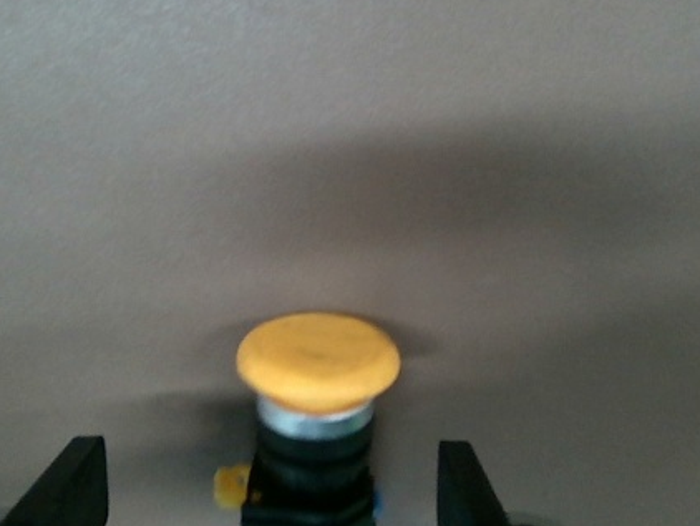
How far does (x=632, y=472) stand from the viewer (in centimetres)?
18.3

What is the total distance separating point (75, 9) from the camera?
151 millimetres

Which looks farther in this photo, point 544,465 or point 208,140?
point 544,465

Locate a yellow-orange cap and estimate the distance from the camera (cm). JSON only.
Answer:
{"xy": [317, 364], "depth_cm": 15.0}

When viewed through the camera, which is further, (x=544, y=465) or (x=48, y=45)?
(x=544, y=465)

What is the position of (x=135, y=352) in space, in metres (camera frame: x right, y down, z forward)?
(-0.059, 0.025, 0.175)

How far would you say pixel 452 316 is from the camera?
0.17 meters

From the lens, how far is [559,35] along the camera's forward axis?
0.15 metres

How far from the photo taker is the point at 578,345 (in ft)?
0.57

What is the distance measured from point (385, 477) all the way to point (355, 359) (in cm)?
5.1

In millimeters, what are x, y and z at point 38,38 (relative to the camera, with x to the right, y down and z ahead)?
(-78, -56, 153)

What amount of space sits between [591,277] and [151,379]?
121 mm

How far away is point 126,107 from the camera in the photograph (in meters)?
0.16

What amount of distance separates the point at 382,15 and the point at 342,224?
5.2 centimetres

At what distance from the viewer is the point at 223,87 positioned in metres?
0.16

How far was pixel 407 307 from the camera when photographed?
0.17 meters

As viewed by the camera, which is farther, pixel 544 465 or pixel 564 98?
pixel 544 465
